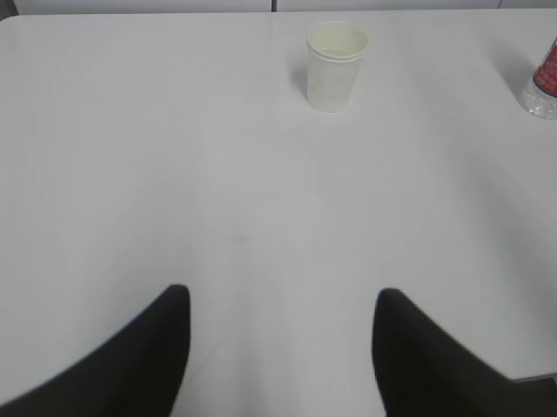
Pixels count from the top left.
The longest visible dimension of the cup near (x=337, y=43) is 102 millimetres.
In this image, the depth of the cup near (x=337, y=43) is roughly 517 millimetres.
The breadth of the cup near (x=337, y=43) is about 59 millimetres.
